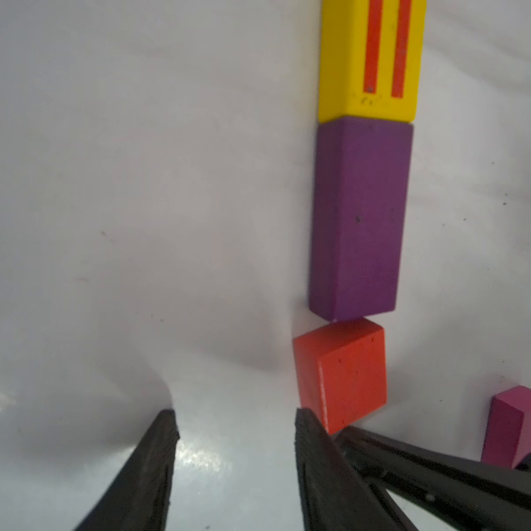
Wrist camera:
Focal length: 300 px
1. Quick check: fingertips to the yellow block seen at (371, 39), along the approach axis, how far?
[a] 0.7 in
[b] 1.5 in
[b] 1.5 in
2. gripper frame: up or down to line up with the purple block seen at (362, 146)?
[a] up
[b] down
[a] up
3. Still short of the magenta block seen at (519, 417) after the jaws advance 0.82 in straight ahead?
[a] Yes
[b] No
[a] Yes
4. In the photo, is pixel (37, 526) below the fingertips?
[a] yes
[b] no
[a] yes
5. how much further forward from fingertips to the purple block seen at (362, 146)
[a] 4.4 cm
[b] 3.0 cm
[b] 3.0 cm
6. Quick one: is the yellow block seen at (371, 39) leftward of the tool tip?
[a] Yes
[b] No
[b] No
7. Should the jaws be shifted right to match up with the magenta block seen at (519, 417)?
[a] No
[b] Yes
[b] Yes
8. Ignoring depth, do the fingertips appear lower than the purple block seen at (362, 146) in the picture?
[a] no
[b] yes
[b] yes
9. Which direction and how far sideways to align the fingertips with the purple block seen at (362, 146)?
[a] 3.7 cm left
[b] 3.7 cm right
[b] 3.7 cm right
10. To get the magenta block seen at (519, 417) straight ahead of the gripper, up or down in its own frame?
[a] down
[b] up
[a] down
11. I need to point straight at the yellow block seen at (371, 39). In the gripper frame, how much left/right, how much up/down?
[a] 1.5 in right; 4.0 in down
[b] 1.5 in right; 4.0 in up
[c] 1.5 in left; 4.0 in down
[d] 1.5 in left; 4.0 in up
[b] 1.5 in right; 4.0 in up
